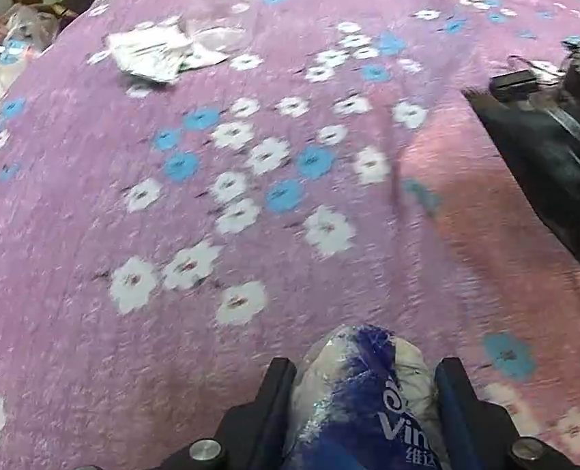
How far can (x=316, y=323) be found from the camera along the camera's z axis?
0.160 metres

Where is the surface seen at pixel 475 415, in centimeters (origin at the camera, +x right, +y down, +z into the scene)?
(4.1, 4.1, 8.2)

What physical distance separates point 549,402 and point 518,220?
0.319 ft

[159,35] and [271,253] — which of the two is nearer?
[271,253]

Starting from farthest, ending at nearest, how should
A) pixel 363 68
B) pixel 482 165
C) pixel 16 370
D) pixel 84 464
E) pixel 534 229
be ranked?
1. pixel 363 68
2. pixel 482 165
3. pixel 534 229
4. pixel 16 370
5. pixel 84 464

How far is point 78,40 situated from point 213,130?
217 mm

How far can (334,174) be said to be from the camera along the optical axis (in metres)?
0.212

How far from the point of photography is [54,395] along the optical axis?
0.461 ft

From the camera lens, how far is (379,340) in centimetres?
10.8

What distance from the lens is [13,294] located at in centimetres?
17.0

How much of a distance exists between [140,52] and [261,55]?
91mm

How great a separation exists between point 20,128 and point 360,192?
9.44 inches

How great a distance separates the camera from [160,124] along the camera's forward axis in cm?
24.3

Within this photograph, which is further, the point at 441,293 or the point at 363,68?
the point at 363,68

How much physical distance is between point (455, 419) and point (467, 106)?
22.7 cm

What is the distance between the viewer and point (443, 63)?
29.2 centimetres

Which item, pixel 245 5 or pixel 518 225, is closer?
pixel 518 225

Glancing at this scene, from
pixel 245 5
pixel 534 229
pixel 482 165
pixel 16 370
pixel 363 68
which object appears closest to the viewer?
pixel 16 370

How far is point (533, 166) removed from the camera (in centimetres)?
11.5

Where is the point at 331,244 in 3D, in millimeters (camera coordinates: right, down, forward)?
(18, 4, 184)

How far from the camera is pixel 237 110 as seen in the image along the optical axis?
0.824ft

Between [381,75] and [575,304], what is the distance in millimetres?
197

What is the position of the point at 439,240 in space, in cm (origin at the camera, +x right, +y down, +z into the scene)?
(6.8, 0.2, 18.4)
